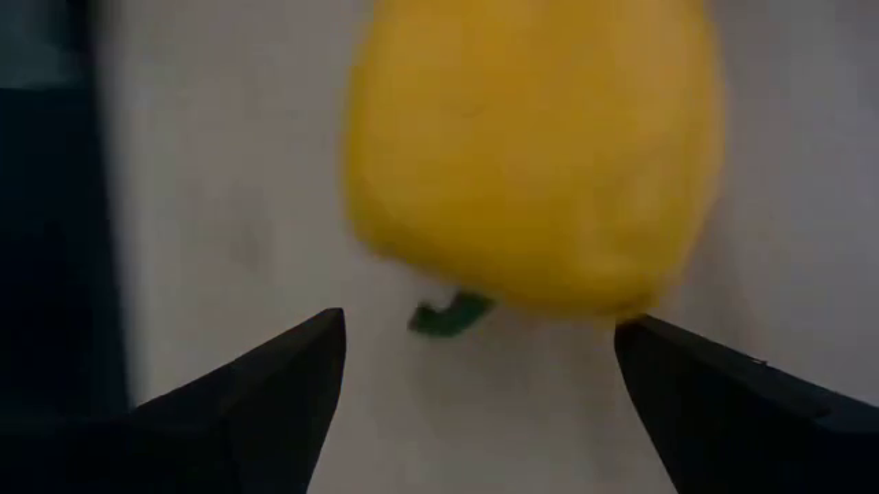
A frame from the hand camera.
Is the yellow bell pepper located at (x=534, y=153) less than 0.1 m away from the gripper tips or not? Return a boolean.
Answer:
True
